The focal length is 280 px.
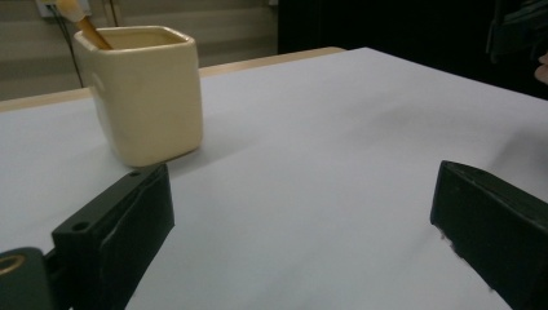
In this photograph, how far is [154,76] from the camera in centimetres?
22.4

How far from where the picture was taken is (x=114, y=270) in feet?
0.206

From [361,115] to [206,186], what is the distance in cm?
24.5

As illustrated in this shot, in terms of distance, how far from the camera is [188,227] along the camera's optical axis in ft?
0.703

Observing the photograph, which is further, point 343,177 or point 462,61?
point 462,61

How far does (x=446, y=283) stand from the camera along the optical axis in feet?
0.623

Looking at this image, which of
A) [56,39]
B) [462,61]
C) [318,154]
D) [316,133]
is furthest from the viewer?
[56,39]

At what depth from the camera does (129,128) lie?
0.234 metres

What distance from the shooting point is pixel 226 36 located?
66.59 inches

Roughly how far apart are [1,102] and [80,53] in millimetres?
283

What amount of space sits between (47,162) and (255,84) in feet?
0.965

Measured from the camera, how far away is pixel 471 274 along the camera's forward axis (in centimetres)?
19.7

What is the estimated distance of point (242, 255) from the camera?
19.8 centimetres

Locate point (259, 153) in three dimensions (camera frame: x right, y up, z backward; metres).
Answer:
(-0.017, 0.002, -0.301)

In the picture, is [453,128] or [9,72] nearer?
[453,128]

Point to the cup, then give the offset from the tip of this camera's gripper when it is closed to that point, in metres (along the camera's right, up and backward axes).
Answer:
(146, 91), offset (-0.113, 0.059, -0.111)

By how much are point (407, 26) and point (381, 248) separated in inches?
46.92

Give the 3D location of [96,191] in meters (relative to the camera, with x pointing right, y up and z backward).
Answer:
(-0.153, -0.032, -0.239)
